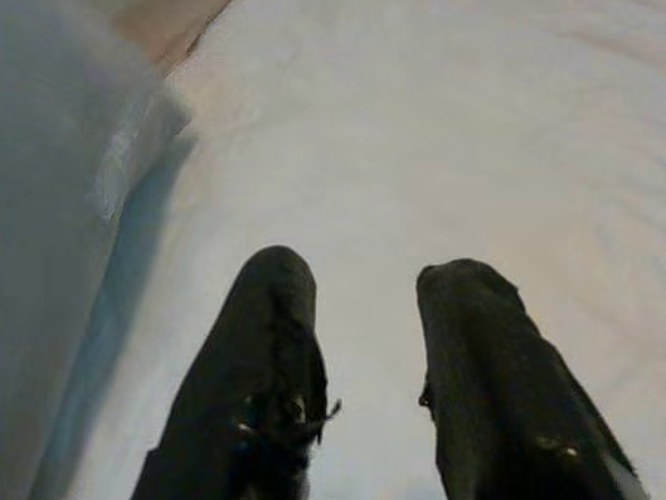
- the surface at (x=378, y=86) z-depth: 467 mm
- the surface at (x=507, y=27) z-depth: 525 mm
- the surface at (x=144, y=166) z-depth: 355 mm
- the surface at (x=541, y=150) z-depth: 374 mm
- the surface at (x=589, y=336) z-depth: 261 mm
- the surface at (x=116, y=491) z-depth: 235 mm
